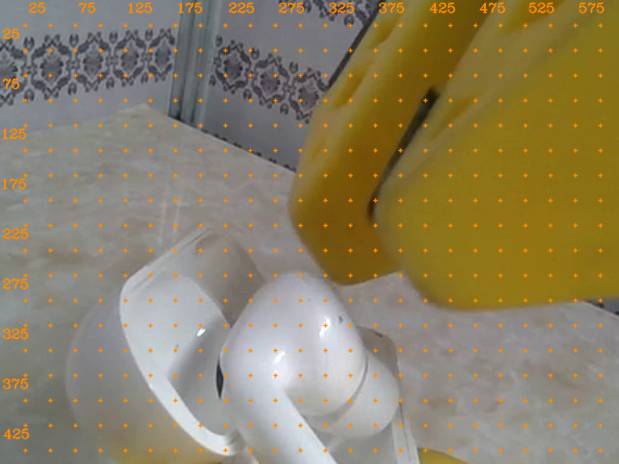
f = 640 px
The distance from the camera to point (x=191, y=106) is 90.6 cm.
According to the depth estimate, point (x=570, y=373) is 53.1 cm from the camera.
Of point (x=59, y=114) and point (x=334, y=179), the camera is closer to point (x=334, y=179).
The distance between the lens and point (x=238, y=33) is 85.4 cm.
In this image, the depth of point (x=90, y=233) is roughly 55.7 cm.
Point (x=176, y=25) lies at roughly 85.7 cm from the camera.
